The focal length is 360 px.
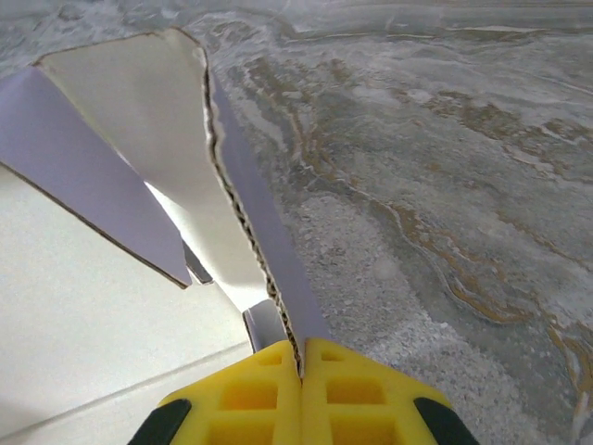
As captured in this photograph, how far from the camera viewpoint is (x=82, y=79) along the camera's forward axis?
0.248ft

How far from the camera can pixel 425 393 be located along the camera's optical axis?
6.5cm

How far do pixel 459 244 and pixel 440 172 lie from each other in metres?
0.05

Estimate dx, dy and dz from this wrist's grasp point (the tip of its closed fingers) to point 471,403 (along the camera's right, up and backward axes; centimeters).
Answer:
(7.4, -4.3, -6.1)

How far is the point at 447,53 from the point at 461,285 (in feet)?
0.62

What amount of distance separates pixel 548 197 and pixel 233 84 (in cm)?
23.9

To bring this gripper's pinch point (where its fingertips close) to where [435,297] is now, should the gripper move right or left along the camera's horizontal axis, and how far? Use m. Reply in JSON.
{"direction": "right", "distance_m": 0.068}

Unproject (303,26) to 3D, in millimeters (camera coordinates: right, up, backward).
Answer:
(5, 178, -327)

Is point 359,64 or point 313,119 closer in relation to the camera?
point 313,119

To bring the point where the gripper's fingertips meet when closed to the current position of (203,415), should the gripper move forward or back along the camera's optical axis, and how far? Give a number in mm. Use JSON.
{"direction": "back", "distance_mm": 34}

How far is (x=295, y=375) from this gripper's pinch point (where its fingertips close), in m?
0.02

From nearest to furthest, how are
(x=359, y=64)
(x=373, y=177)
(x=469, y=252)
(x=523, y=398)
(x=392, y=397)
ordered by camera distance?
1. (x=392, y=397)
2. (x=523, y=398)
3. (x=469, y=252)
4. (x=373, y=177)
5. (x=359, y=64)

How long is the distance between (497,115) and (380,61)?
99mm

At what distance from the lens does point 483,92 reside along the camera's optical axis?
0.807 feet

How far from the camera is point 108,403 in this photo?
0.16 m

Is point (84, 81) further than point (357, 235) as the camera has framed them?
No

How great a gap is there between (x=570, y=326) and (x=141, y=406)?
19.7 cm

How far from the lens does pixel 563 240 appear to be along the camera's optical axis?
0.603 feet

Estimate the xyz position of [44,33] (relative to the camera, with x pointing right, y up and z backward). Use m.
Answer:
(-0.293, 0.218, -0.413)

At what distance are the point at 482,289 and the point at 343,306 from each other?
6.9cm

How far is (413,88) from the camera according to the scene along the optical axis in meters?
0.26

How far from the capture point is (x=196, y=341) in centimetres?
16.0

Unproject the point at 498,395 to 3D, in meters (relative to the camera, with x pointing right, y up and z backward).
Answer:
(0.087, -0.074, -0.154)

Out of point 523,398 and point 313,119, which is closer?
point 523,398

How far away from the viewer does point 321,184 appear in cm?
23.0

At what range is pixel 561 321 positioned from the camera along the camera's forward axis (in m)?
0.17

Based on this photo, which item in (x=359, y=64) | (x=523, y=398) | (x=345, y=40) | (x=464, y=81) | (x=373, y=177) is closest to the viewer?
(x=523, y=398)
